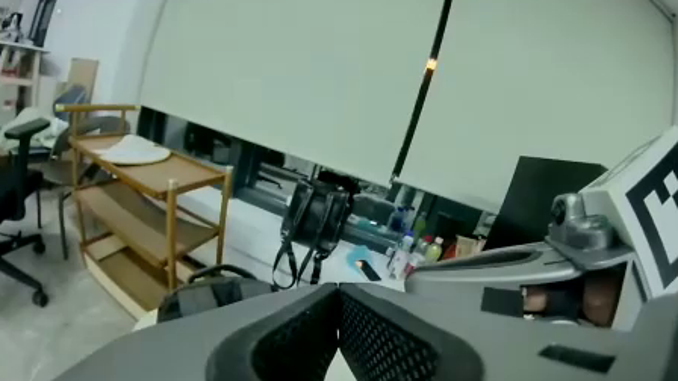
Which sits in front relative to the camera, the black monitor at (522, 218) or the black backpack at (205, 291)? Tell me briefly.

The black backpack is in front.

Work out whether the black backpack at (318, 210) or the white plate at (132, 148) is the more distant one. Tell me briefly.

The black backpack is more distant.

